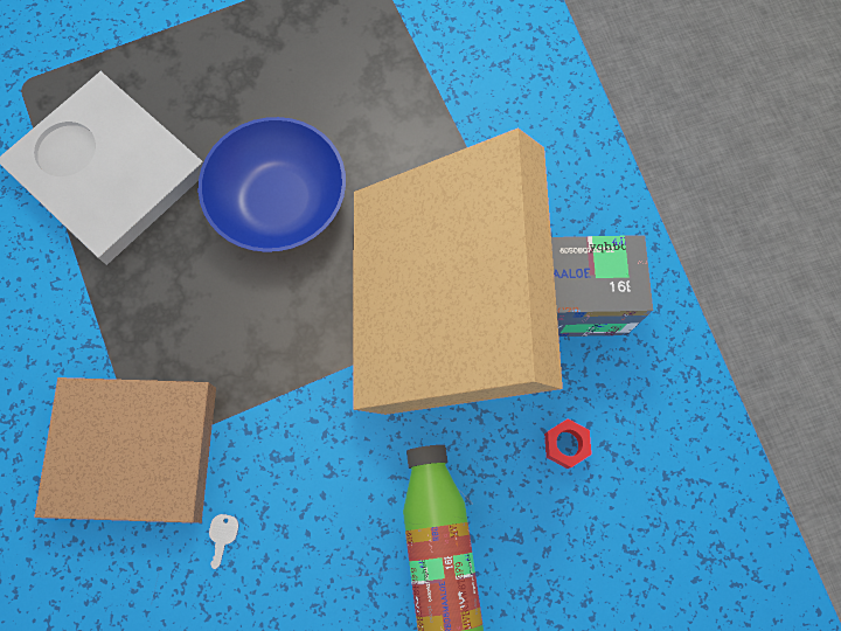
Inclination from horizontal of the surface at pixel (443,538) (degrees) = 8°
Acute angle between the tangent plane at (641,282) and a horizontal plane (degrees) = 0°
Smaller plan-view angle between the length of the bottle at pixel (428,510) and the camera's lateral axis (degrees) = 82°
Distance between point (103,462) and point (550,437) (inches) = 13.3 in
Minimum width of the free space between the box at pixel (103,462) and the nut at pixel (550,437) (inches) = 10.3 in
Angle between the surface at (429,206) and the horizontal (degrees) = 38°
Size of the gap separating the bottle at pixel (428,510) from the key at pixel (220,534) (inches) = 5.0 in
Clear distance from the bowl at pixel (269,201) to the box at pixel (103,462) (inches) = 4.3 in
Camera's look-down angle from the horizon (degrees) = 74°
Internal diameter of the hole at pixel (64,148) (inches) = 2.1 in
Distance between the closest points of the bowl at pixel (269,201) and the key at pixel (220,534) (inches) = 8.1 in
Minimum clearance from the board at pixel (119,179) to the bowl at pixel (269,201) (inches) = 0.5 in
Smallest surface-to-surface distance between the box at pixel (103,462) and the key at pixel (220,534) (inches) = 0.3 in
